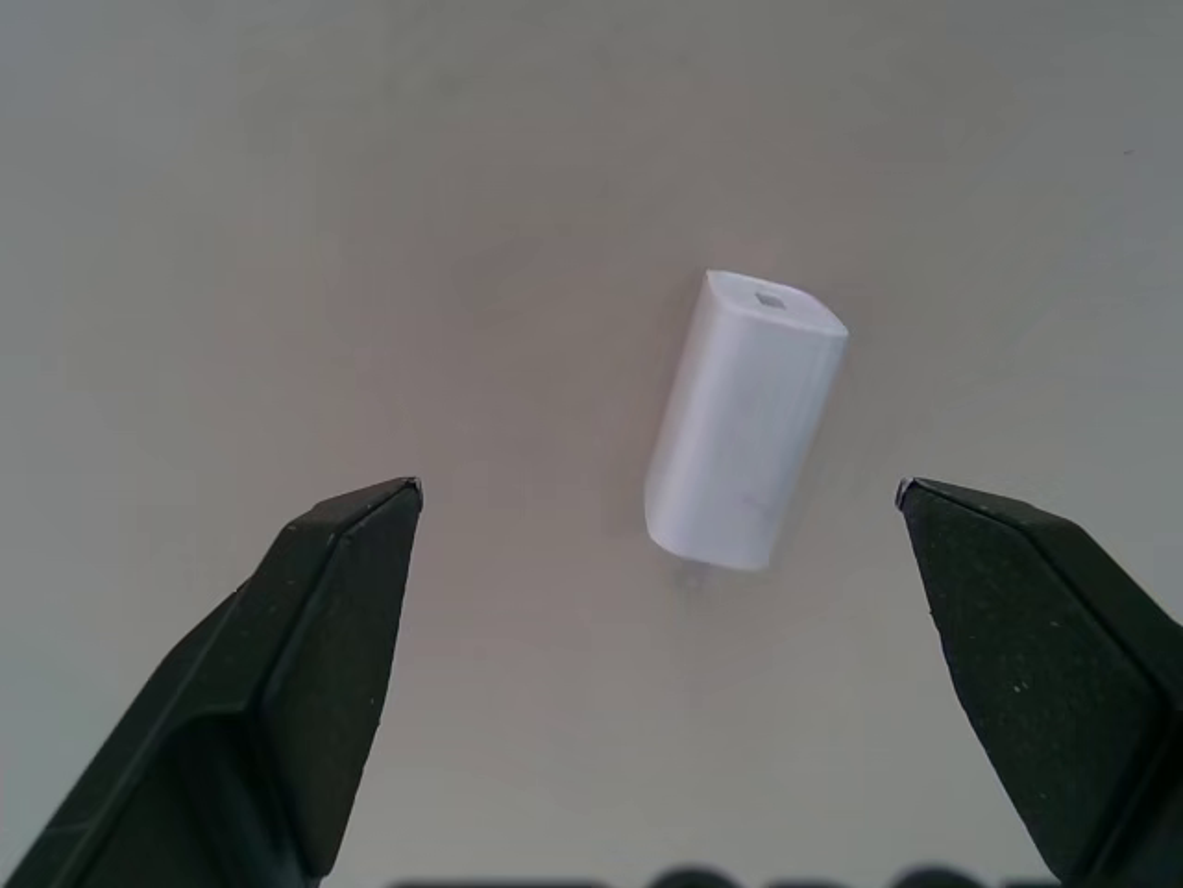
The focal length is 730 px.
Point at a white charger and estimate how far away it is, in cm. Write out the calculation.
Pixel: (745, 420)
Endpoints: (668, 401), (810, 445)
Span in pixels = √((810 - 668)² + (445 - 401)²) = 149 px
Actual span ≈ 3.0 cm
Distance = focal length · actual span / span in pixels = 730 · 3.0 / 149 = 14.7 cm
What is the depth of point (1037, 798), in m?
0.07
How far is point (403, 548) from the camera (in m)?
0.10
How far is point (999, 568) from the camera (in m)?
0.08
